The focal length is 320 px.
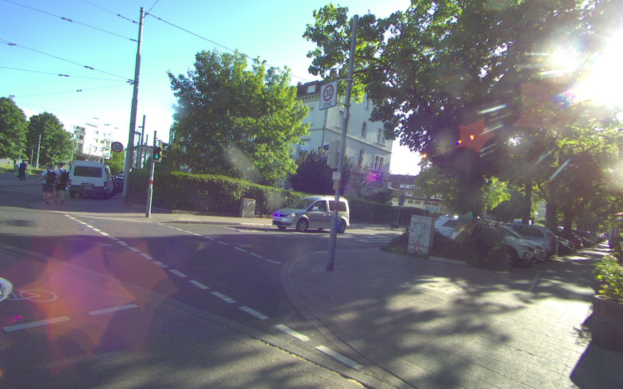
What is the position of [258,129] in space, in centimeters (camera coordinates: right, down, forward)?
(-332, -437, 1964)

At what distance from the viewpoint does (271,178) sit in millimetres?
22868

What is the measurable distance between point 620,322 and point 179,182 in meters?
15.6

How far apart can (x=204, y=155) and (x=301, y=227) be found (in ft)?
31.3

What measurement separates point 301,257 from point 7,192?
18622 mm

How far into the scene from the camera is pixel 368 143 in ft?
135

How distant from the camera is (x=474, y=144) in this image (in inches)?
360

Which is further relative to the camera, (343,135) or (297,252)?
(297,252)

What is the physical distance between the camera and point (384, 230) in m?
23.9

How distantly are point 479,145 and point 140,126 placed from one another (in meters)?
34.4

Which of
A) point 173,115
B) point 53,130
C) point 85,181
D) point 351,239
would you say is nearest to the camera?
point 351,239

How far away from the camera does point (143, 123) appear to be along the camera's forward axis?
34.2 metres

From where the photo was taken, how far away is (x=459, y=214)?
1130cm

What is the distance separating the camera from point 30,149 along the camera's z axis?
72.1m

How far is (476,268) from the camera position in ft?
32.9

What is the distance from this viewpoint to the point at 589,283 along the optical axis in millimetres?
9892

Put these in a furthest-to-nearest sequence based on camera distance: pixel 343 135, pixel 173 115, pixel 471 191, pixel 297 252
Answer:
pixel 173 115 > pixel 471 191 > pixel 297 252 > pixel 343 135

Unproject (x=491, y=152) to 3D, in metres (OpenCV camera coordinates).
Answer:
(5.21, -1.43, 9.37)

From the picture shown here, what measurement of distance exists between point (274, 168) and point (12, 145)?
7639cm

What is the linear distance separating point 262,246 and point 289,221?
5.11 m

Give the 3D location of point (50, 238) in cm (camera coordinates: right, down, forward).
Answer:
(-579, 75, 705)

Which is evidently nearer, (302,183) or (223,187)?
(223,187)

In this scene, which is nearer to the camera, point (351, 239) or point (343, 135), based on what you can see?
point (343, 135)
